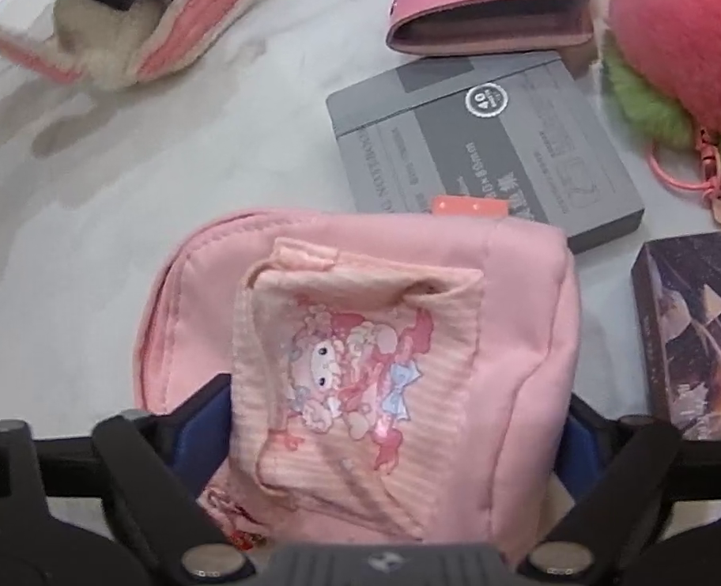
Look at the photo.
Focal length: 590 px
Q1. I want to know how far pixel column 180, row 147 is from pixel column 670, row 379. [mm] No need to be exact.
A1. Best guess: 202 millimeters.

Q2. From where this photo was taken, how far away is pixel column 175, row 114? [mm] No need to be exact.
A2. Approximately 244 millimeters.

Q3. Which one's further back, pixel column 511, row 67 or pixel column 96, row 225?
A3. Pixel column 96, row 225 sits farther back.

